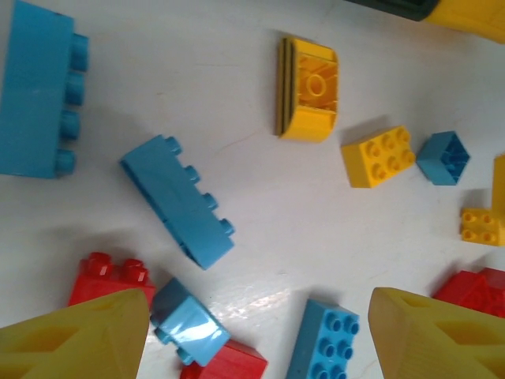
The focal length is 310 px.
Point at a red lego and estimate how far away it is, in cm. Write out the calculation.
Location: (100, 278)
Edges: (77, 278), (148, 279)
Size in pixels = sqrt((148 - 77)**2 + (279 - 278)**2) = 71 px
Physical size ~ 2.9 cm
Depth = focal length * physical size / size in pixels = 310 * 2.9 / 71 = 12.7 cm
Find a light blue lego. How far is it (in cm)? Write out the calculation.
Location: (166, 183)
Edges: (142, 144), (222, 255)
Size in pixels = sqrt((222 - 142)**2 + (255 - 144)**2) = 137 px
Physical size ~ 6.2 cm
Depth = focal length * physical size / size in pixels = 310 * 6.2 / 137 = 14.0 cm
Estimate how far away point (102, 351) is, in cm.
6.8
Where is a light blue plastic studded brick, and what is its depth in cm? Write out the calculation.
Location: (328, 329)
Edges: (298, 338), (353, 353)
Size in pixels = sqrt((353 - 298)**2 + (353 - 338)**2) = 57 px
Physical size ~ 3.7 cm
Depth = focal length * physical size / size in pixels = 310 * 3.7 / 57 = 20.1 cm
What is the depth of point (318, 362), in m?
0.19
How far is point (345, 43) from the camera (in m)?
0.22
